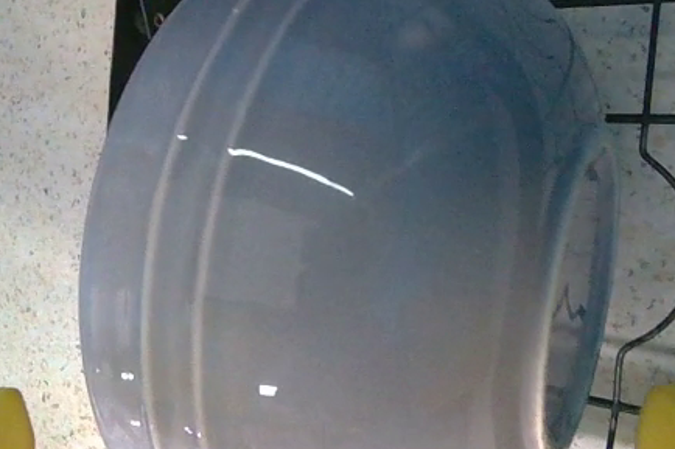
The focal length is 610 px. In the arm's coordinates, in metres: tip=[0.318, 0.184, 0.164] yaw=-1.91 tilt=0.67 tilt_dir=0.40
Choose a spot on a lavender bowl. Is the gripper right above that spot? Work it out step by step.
Lavender bowl: pixel (338, 233)
Where the gripper would land: (331, 418)
Error right in the image ≈ 0.005 m
Error up in the image ≈ 0.028 m
Image right, in the arm's axes = (cos(yaw), sin(yaw)) = (cos(-1.91), sin(-1.91)) = (-0.333, -0.943)
Image up, in the arm's axes = (-sin(yaw), cos(yaw)) = (0.943, -0.333)
Move = error right * image right + error up * image up = 0.005 * (-0.333, -0.943) + 0.028 * (0.943, -0.333) = (0.025, -0.014) m
New position = tip + move = (0.318, 0.184) + (0.025, -0.014) = (0.343, 0.170) m
Distance to move = sqrt(0.025^2 + (-0.014)^2) = 0.029 m
Lined up (within 0.02 m)? 0.029 >= 0.02, so no
